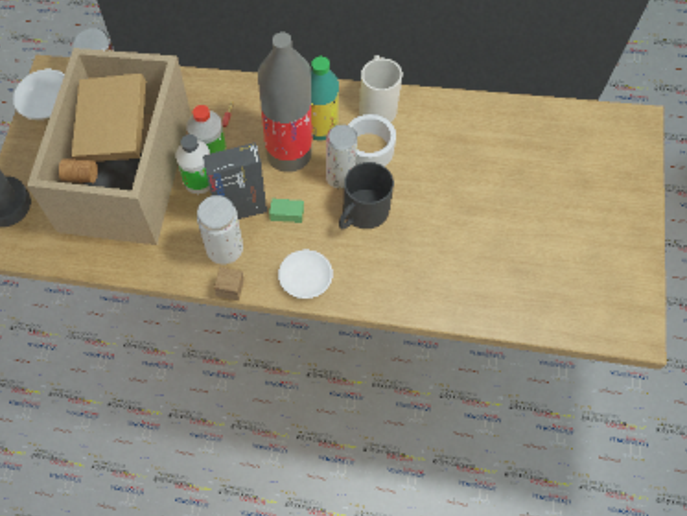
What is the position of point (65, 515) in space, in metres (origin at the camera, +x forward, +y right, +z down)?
(1.945, -0.729, 0.678)

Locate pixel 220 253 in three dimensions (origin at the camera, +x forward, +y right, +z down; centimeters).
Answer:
(136.4, -21.8, -0.9)

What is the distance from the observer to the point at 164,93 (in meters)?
1.368

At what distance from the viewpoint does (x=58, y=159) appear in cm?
136.5

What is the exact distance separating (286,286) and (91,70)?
1.830ft

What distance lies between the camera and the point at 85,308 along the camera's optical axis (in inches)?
86.93

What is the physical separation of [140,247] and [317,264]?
1.083 ft

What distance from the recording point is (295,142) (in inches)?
55.82

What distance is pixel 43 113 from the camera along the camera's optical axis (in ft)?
5.078

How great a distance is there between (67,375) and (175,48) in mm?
955

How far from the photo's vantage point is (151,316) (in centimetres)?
220.4

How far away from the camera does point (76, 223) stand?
1.387 metres

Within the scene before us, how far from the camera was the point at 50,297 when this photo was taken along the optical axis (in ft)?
7.285
